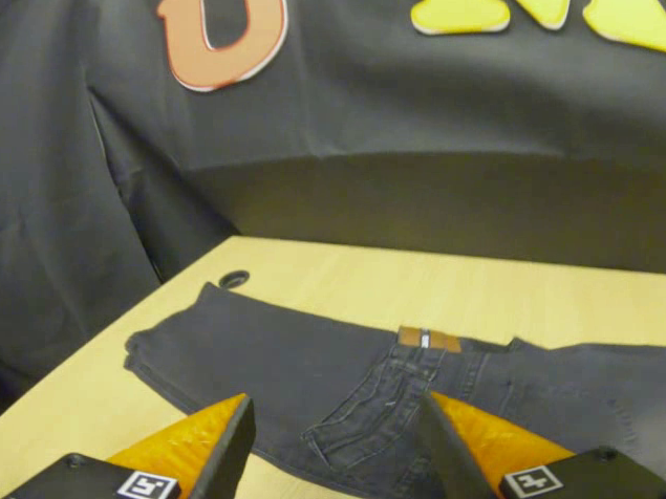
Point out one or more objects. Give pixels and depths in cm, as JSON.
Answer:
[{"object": "counter", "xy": [561, 293], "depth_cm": 35.5}, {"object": "jeans", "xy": [392, 382], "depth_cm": 28.2}]

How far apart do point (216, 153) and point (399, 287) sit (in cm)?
41.1

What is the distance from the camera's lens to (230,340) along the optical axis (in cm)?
37.4

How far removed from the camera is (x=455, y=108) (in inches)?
14.06

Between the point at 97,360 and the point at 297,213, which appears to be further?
the point at 297,213

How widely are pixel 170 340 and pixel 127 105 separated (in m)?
0.552

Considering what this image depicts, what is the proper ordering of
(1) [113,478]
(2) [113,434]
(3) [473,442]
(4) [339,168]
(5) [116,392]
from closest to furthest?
(1) [113,478], (3) [473,442], (2) [113,434], (5) [116,392], (4) [339,168]

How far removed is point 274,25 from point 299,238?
417 millimetres

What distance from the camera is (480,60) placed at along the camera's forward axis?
12.21 inches

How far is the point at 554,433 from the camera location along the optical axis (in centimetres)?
18.0

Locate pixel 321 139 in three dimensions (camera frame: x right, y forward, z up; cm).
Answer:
(-1.6, 46.7, 17.9)

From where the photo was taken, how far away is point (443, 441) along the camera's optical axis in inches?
4.13

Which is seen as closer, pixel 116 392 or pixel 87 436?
pixel 87 436

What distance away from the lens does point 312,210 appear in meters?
0.550

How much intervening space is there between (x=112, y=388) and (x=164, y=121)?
0.535 meters

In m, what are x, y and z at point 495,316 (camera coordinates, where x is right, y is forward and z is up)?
(0.186, 0.350, -0.084)

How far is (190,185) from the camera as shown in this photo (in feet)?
2.054

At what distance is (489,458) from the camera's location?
0.270 feet
